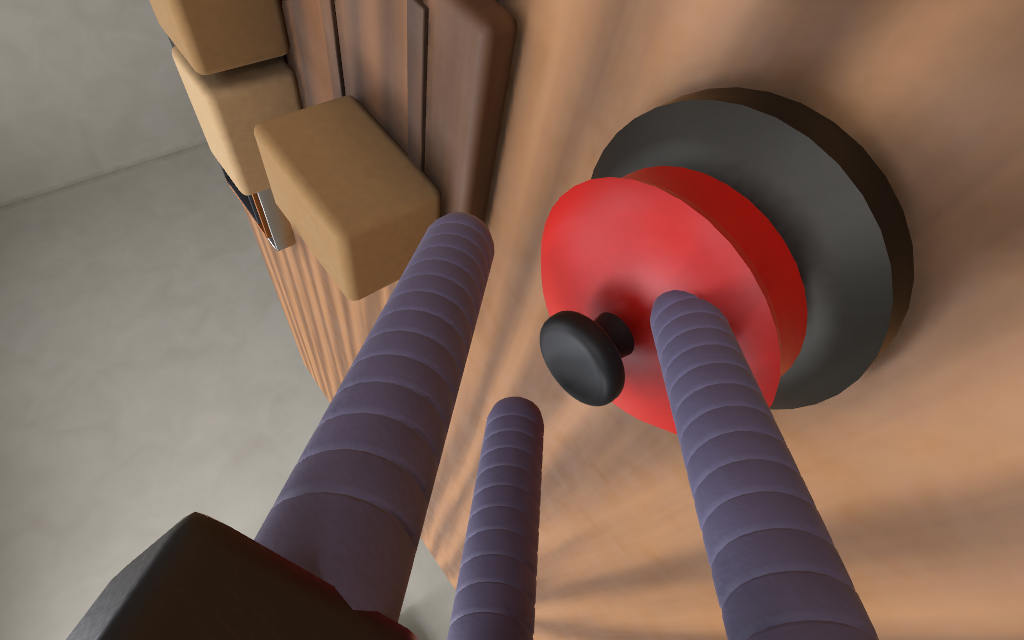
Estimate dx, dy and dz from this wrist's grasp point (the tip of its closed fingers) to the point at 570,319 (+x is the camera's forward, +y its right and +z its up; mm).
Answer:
(-8, 4, 0)

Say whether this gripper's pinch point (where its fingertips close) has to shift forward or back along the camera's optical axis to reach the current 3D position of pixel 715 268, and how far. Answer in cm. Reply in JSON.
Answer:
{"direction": "back", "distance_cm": 2.5}

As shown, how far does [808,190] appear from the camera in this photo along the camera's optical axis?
0.402 ft

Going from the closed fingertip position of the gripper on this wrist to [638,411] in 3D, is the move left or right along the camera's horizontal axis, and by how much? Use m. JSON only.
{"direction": "right", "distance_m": 0.028}

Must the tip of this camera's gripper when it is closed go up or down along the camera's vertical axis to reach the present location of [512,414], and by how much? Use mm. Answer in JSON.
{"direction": "down", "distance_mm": 26}

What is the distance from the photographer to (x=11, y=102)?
15.612 feet

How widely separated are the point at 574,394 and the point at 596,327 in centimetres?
2.4

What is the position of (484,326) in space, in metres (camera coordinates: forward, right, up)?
(0.353, -0.019, -0.004)

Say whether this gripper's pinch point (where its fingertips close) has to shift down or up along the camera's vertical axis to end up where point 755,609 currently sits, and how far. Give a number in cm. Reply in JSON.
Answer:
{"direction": "down", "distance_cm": 3.5}

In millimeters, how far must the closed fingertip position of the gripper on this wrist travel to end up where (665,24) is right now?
91

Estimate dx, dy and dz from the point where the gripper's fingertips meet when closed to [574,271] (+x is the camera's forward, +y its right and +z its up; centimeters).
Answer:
(1.0, 0.7, 1.4)

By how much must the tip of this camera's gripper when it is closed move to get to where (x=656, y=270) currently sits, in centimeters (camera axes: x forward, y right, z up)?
(-1.6, 2.4, 1.2)

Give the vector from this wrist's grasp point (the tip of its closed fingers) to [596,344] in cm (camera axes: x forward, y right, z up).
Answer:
(-1.3, 1.0, -0.6)

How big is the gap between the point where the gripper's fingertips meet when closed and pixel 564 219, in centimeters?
2.9

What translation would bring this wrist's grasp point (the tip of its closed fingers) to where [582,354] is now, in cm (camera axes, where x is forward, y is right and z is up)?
(-1.0, 0.7, -0.9)

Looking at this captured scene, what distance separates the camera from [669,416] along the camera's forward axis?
0.150m

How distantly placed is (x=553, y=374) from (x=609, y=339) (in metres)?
0.025

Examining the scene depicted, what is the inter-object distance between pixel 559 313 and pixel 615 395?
0.026 m

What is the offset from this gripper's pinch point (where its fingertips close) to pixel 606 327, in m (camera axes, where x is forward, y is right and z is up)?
(-0.001, 0.014, -0.002)

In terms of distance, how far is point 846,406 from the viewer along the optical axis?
162mm
